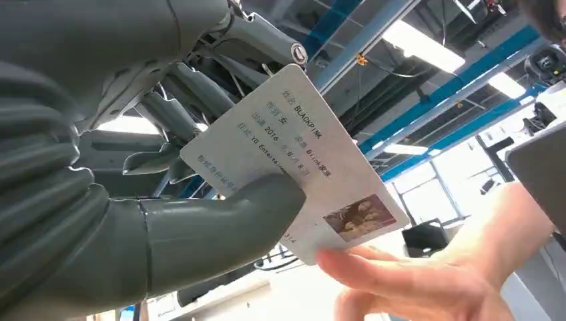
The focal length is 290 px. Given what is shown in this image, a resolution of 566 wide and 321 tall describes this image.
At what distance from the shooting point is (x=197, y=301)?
2.135 feet

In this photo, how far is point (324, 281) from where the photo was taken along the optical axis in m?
0.45

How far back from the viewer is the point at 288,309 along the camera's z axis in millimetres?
402

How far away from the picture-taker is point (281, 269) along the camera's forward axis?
42.6 centimetres

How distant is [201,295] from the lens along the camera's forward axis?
2.126 feet
